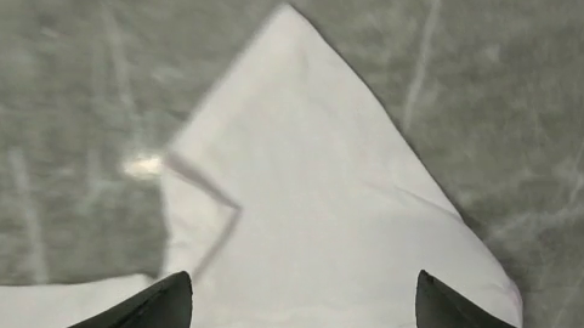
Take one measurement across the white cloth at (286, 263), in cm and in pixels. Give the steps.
Actual size ≈ 21.1 cm
Opposite edges: (164, 263), (497, 263)
Size in the image = 497 - 164 = 333 px
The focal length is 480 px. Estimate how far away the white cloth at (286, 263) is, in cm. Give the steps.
Depth = focal length · actual size / size in the image = 480 · 21.1 / 333 = 30.4 cm
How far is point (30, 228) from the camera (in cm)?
34.0
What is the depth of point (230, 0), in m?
0.28
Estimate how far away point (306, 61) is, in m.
0.28
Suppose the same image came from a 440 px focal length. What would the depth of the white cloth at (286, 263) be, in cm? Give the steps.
Depth = focal length · actual size / size in the image = 440 · 21.1 / 333 = 27.9 cm
